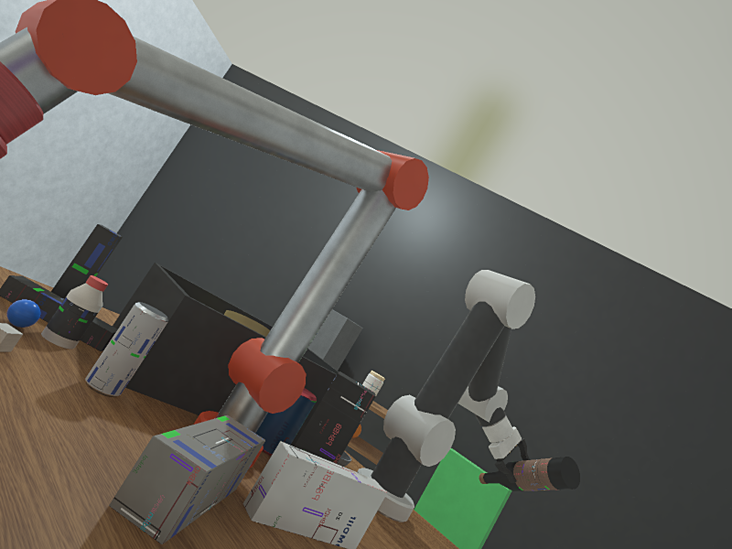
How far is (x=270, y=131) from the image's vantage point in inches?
24.33

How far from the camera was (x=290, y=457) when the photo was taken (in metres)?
0.604

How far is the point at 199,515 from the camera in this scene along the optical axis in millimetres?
531

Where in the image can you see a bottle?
[537, 475]

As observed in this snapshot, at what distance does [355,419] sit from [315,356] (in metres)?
0.366

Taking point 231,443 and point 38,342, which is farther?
point 38,342

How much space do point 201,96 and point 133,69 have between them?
0.078 metres

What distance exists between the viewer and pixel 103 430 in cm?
59.7

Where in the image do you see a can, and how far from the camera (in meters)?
[285, 423], 0.860 meters

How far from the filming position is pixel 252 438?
24.87 inches

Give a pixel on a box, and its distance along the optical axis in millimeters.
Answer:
(186, 475), 460 millimeters

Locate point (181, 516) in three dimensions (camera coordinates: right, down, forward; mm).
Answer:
(-173, 228, 461)

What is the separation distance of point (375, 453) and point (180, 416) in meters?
1.501

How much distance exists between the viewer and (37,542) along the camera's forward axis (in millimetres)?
369

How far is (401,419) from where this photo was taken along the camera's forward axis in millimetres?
961

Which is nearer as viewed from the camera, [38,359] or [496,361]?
[38,359]

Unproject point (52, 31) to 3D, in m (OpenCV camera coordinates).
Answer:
(-0.278, -0.215, 0.434)

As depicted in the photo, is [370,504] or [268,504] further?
[370,504]

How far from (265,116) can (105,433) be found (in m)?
0.432

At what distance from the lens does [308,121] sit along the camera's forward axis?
66.6cm
